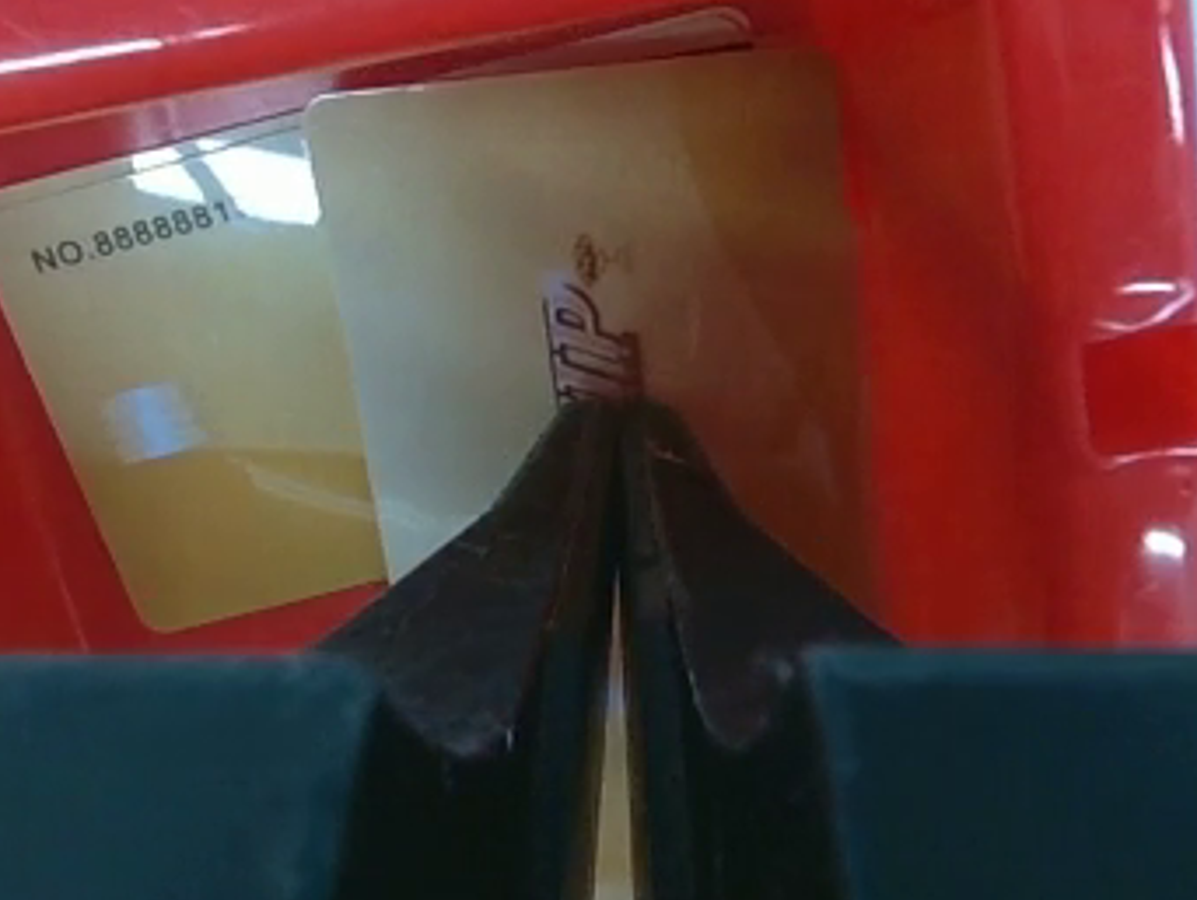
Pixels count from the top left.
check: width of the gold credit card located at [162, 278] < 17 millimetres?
No
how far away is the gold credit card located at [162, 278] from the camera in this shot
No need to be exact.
About 147 millimetres
